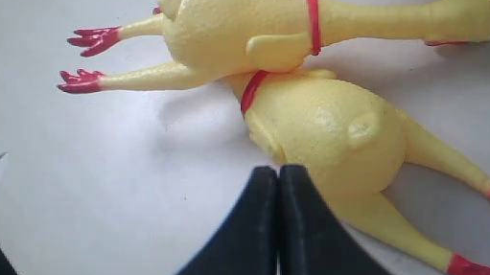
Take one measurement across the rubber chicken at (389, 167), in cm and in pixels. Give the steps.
Real size ≈ 8.6 cm
Endpoints: (353, 226), (417, 124)
Apparent size = √((417 - 353)² + (226 - 124)²) = 120 px
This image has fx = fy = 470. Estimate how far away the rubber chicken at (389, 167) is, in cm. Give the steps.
Depth = focal length · real size / apparent size = 470 · 8.6 / 120 = 33.7 cm
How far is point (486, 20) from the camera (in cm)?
35.1
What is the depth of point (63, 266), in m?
0.400
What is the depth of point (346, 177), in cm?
30.9
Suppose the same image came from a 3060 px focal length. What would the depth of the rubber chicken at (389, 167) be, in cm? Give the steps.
Depth = focal length · real size / apparent size = 3060 · 8.6 / 120 = 219.3 cm
